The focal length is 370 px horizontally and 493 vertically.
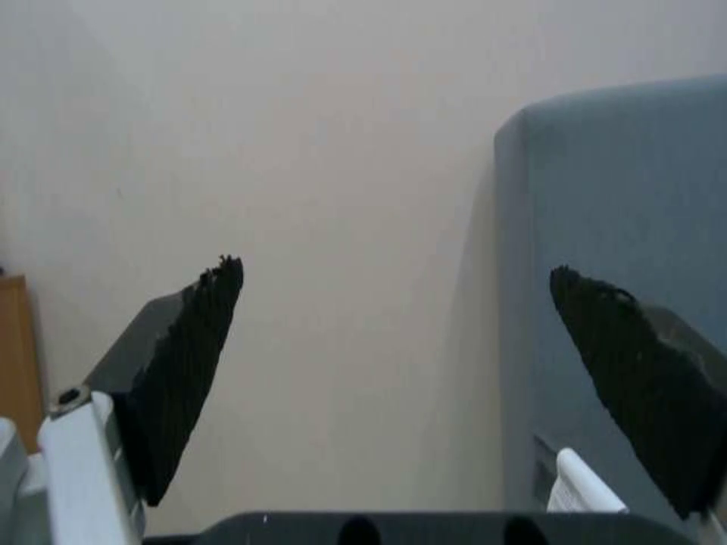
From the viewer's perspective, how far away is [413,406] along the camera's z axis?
66.1 centimetres

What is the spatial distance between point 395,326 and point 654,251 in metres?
0.37

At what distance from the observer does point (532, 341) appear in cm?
47.5

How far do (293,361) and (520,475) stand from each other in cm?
39.1

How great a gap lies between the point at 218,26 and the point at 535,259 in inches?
22.75

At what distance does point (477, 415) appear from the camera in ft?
2.16

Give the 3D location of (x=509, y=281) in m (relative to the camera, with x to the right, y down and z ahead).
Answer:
(0.216, 0.007, 0.547)

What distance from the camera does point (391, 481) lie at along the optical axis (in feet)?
2.21

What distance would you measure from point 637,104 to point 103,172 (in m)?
0.83

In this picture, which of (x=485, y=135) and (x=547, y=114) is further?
(x=485, y=135)

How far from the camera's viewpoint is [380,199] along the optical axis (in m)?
0.63

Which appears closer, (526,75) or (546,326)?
(546,326)

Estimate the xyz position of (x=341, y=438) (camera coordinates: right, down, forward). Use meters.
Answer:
(-0.041, 0.223, 0.670)

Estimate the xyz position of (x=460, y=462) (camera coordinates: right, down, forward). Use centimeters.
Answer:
(17.4, 25.5, 66.6)

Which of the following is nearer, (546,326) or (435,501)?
(546,326)

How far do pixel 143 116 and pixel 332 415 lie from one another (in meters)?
0.52

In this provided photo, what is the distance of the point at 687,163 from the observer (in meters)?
0.45

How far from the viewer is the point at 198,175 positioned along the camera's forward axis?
64.4 cm

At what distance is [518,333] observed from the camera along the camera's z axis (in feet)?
1.71

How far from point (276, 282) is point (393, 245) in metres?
0.21

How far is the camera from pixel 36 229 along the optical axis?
2.167 feet
